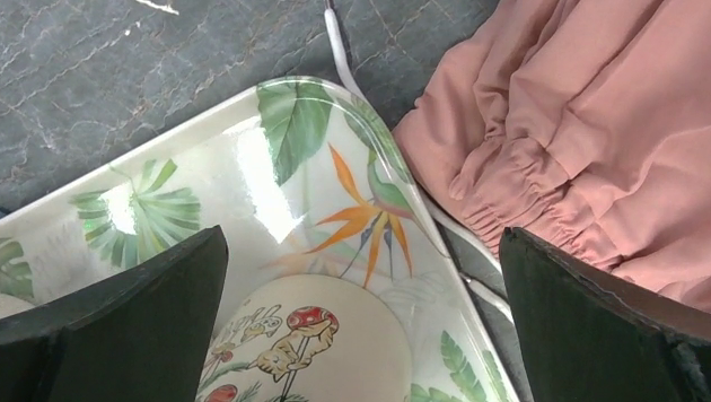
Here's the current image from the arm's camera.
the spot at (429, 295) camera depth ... 24.8 cm
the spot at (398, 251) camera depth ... 24.0 cm
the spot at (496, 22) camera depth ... 19.4 cm
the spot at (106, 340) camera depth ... 8.3 cm
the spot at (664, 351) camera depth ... 6.8 cm
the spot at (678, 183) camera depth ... 17.2 cm
